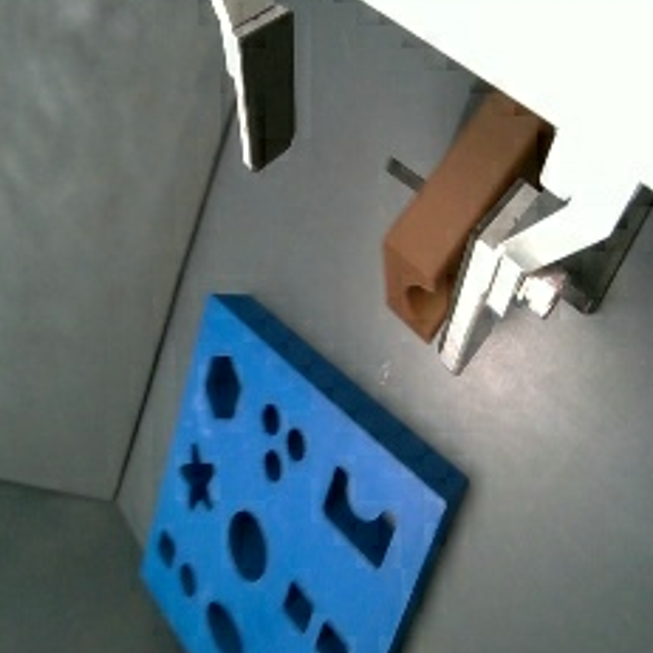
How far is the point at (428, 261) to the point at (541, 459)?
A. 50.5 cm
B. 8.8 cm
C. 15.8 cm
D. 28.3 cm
C
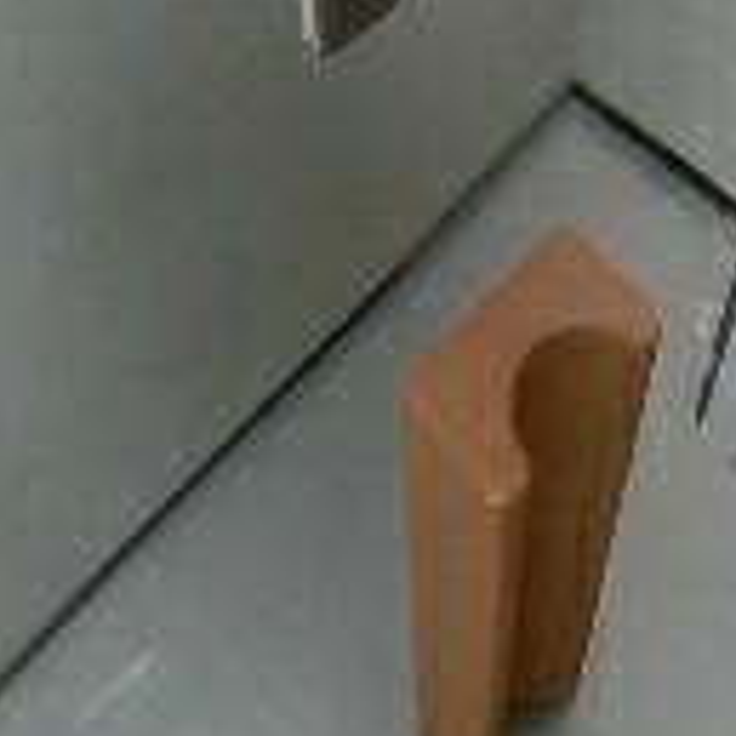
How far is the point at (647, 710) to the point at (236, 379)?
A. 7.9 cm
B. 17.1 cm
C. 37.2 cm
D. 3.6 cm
B
